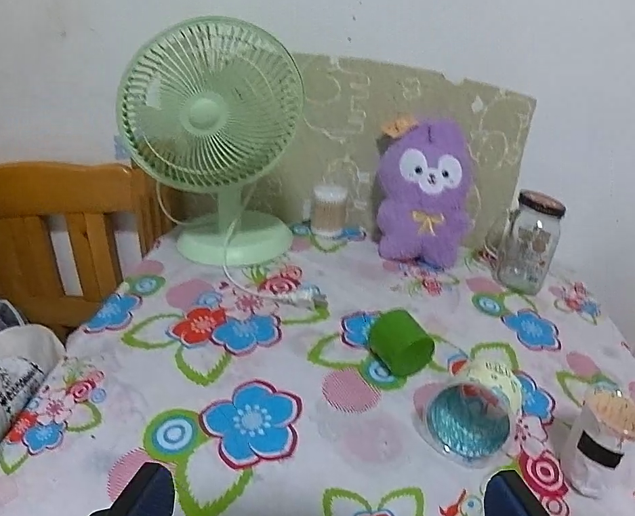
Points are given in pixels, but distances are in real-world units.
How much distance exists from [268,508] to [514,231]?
48.9 cm

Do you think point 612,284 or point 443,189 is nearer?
point 443,189

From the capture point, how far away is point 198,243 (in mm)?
576

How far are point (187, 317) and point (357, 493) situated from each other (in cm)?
27.5

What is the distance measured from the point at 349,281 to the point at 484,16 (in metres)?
0.466

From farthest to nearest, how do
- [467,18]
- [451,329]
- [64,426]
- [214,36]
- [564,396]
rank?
[467,18], [451,329], [214,36], [564,396], [64,426]

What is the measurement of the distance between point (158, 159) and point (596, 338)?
61.4 cm

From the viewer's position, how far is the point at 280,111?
0.455m

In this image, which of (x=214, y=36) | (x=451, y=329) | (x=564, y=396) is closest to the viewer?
(x=564, y=396)

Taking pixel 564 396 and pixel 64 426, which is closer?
pixel 64 426

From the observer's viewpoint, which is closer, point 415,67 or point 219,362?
point 219,362

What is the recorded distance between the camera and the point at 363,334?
1.450 feet

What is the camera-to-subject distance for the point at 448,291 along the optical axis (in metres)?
0.543

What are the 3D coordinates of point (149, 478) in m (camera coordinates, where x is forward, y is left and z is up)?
(0.091, 0.045, -0.055)

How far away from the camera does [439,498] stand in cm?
26.3

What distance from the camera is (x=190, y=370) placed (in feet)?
1.225

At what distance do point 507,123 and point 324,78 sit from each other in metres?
0.291

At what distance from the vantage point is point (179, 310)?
0.459 meters

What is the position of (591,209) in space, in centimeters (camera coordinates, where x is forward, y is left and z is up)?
(63.9, -49.0, 11.5)

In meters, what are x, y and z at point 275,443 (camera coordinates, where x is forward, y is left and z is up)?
(0.304, 0.034, -0.145)

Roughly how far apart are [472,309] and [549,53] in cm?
44.4

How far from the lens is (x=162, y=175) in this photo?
48.3 cm

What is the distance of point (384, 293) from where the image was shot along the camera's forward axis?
1.723 feet
